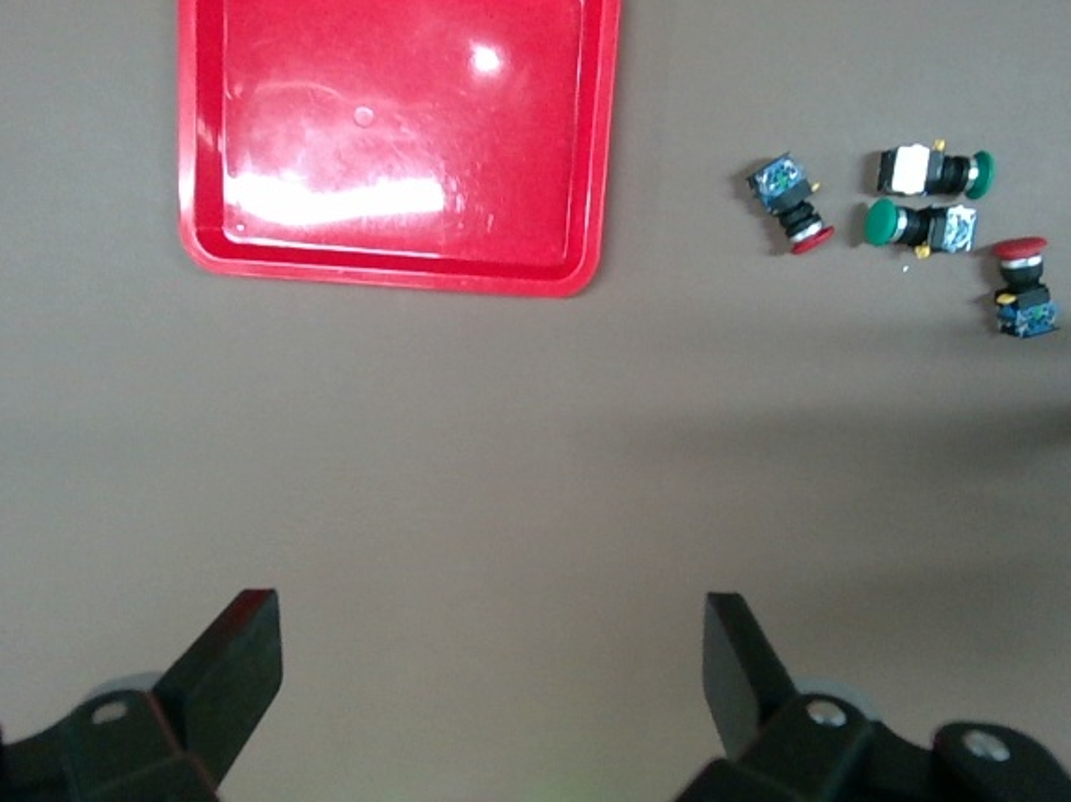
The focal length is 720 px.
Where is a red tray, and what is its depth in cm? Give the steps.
Position in the image: (393, 105)
Endpoints: (177, 92), (612, 125)
Size in pixels = √((612 - 177)² + (125 - 92)²) = 436 px
Actual size ≈ 33.6 cm
Depth = focal length × actual size / size in pixels = 720 × 33.6 / 436 = 55.5 cm
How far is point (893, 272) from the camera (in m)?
0.611
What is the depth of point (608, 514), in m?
0.641
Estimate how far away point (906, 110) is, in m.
0.589
